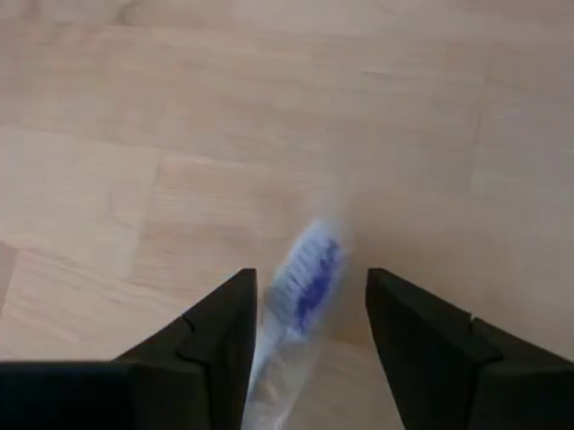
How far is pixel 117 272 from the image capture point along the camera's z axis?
13.5 cm

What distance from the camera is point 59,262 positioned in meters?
0.142

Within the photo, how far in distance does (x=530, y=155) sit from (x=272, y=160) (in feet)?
0.244

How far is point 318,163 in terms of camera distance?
12.3 cm

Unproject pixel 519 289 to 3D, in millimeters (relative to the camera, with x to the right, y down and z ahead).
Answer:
(61, 19, 102)

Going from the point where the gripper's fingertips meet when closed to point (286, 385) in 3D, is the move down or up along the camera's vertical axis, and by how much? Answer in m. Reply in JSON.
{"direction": "down", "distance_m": 0.031}

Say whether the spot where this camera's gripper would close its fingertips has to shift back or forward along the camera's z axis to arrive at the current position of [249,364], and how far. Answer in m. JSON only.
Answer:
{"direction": "back", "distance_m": 0.020}

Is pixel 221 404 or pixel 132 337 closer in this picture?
pixel 221 404

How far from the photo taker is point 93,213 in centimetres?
14.2

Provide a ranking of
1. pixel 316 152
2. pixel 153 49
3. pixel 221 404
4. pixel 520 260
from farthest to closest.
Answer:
pixel 153 49 > pixel 316 152 > pixel 520 260 > pixel 221 404

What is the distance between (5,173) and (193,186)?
3.55 inches

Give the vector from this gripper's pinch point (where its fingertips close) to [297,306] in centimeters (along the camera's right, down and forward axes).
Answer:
(-0.4, 0.8, 0.7)

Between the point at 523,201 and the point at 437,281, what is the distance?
0.103 ft

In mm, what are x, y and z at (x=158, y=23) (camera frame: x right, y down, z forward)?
(-51, -76, 151)

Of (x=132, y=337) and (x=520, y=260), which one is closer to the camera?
(x=520, y=260)

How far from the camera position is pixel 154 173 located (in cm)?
13.8

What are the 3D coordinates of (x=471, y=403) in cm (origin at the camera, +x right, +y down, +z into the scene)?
(2.9, 2.9, 6.0)

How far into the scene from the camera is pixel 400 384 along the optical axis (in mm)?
86

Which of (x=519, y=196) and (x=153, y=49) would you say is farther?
(x=153, y=49)

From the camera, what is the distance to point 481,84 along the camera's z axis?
0.114 metres

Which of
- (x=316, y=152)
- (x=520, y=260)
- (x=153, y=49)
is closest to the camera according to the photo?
(x=520, y=260)

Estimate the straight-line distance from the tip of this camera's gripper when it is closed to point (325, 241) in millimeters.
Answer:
15

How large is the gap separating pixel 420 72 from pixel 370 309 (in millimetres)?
73

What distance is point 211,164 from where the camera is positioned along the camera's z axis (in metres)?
0.133

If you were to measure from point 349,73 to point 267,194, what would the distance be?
0.047 metres

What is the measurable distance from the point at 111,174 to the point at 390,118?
102 mm

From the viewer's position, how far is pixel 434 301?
8.3 cm
